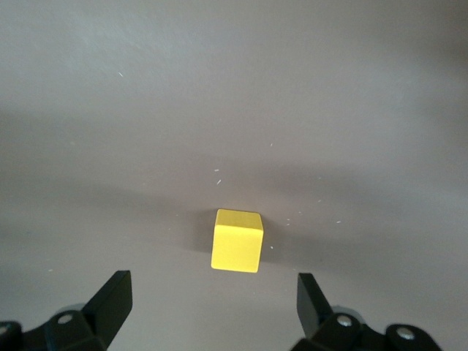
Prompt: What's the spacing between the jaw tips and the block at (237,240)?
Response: Distance is 13 centimeters.

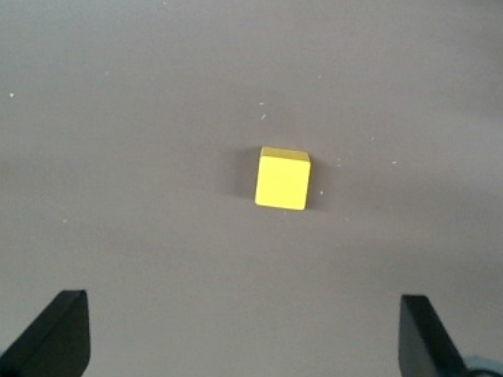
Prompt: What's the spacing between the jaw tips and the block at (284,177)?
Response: Distance is 36 centimeters.

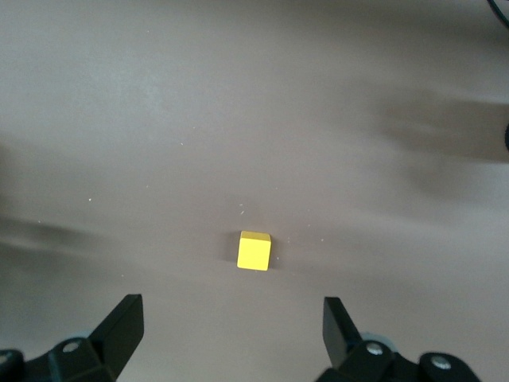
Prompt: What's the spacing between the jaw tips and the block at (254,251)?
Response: Distance is 34 centimeters.

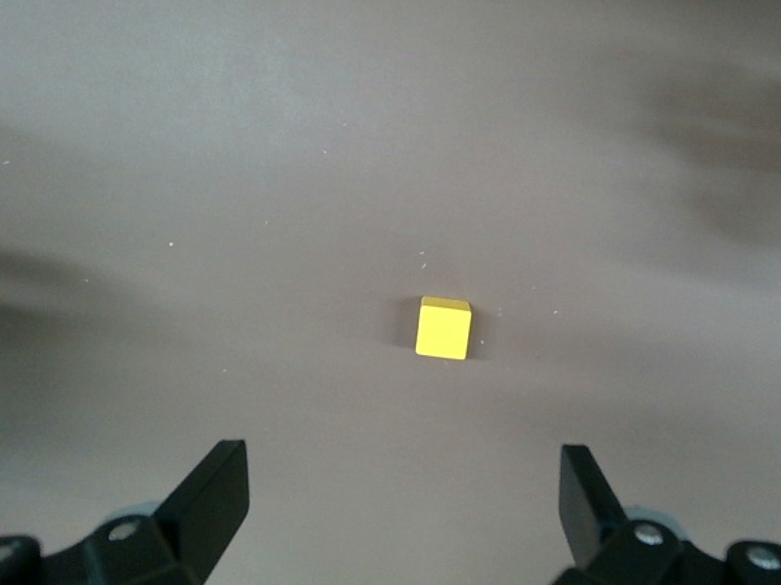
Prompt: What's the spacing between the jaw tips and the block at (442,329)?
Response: Distance is 36 centimeters.

